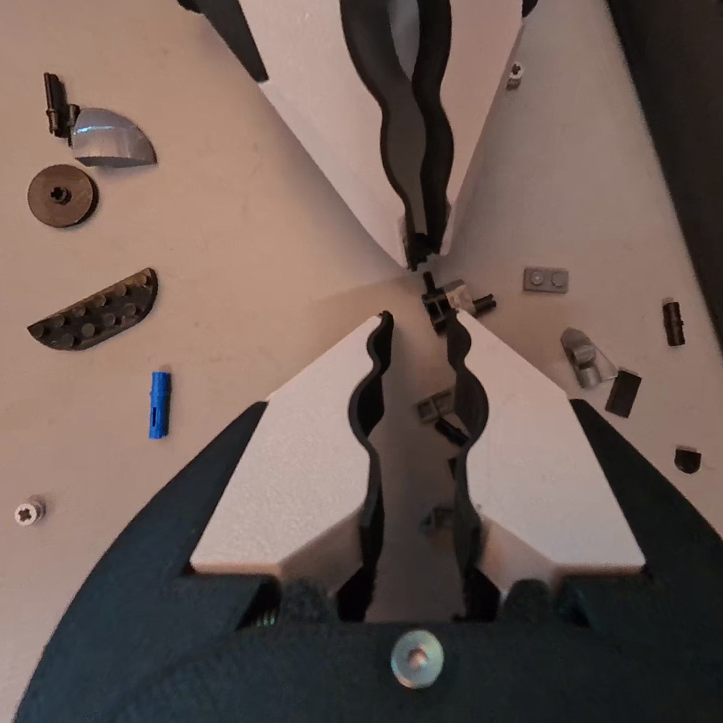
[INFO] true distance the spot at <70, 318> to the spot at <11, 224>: 4 cm.
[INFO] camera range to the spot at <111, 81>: 18 cm.
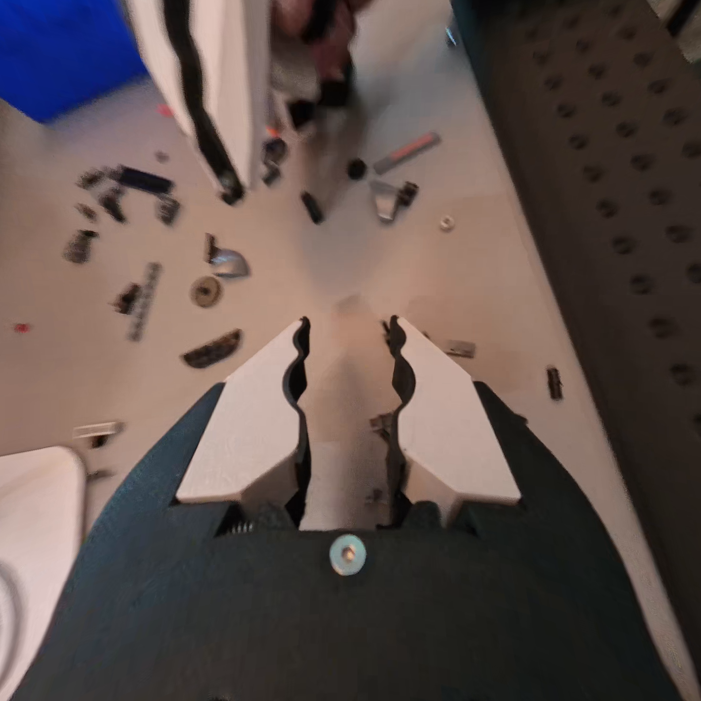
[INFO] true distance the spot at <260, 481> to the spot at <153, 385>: 19 cm.
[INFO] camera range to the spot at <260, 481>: 6 cm.
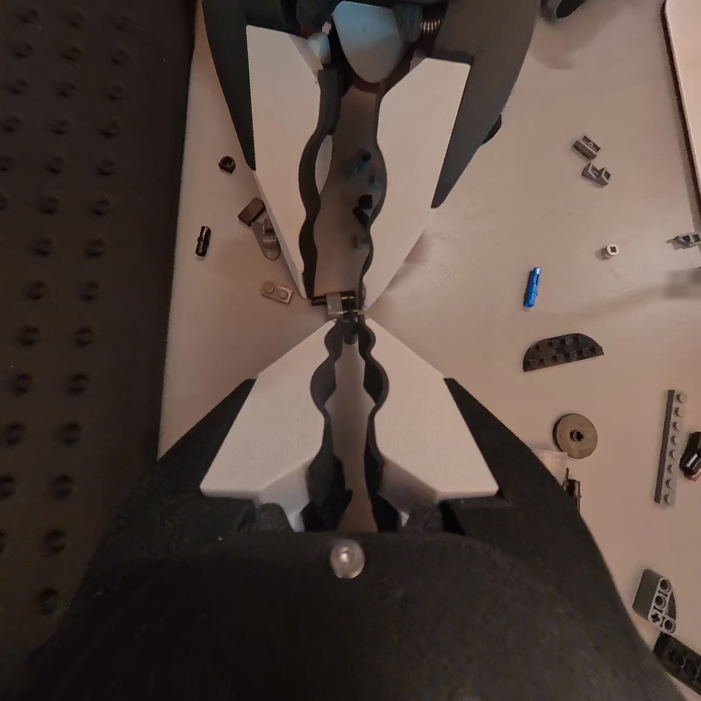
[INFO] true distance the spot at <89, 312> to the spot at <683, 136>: 38 cm.
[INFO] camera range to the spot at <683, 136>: 20 cm.
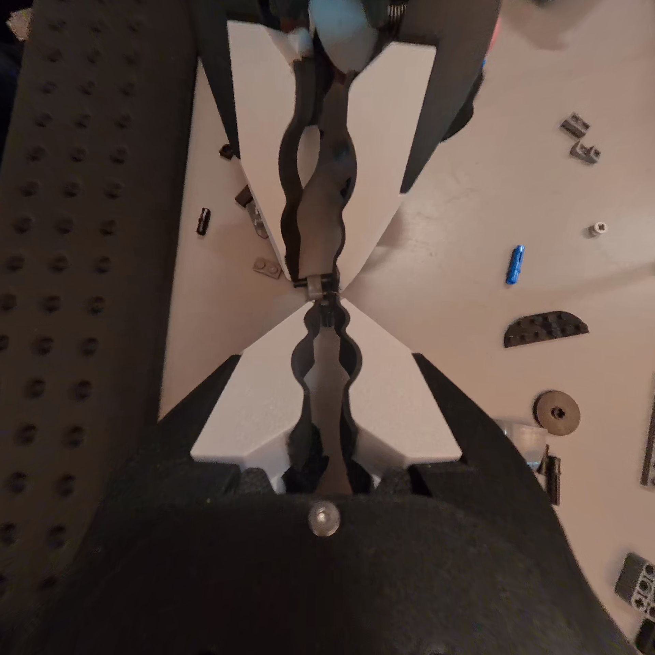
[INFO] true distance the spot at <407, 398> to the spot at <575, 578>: 4 cm.
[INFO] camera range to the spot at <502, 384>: 16 cm.
